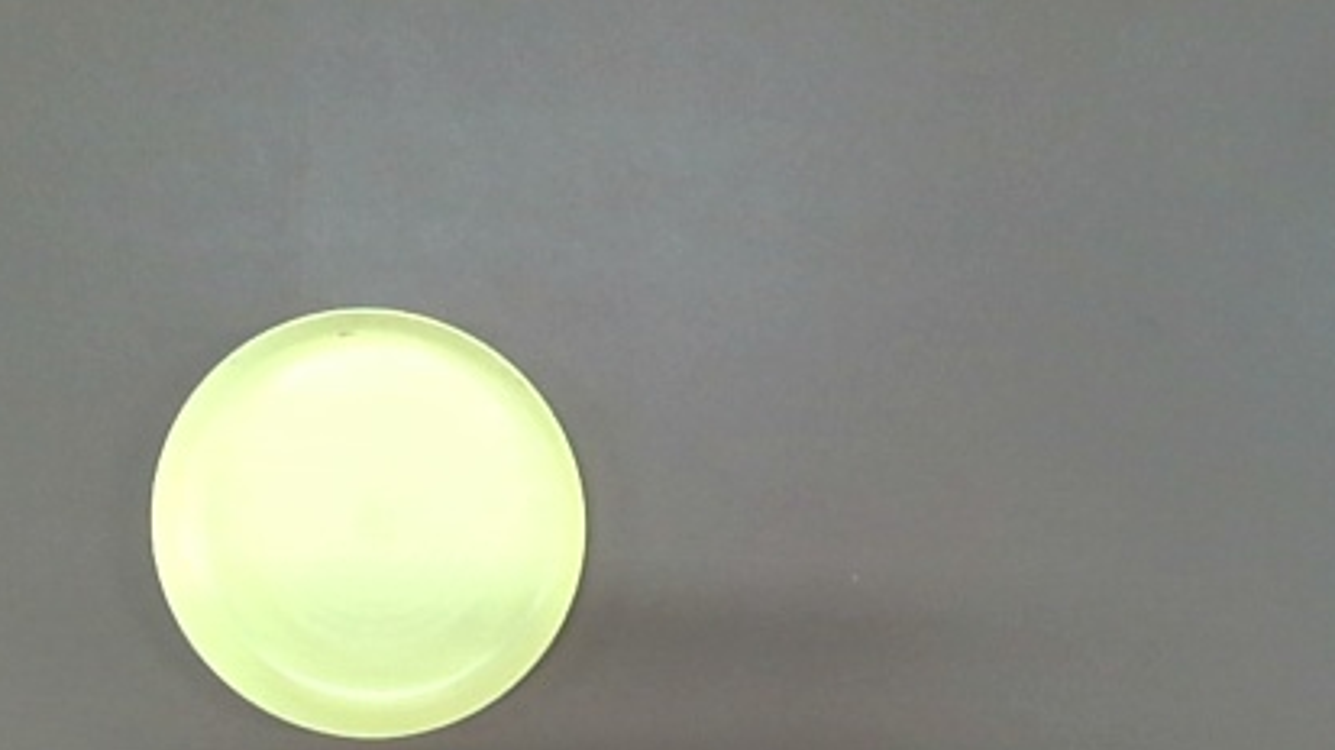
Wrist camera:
the yellow plate breadth	0.187m
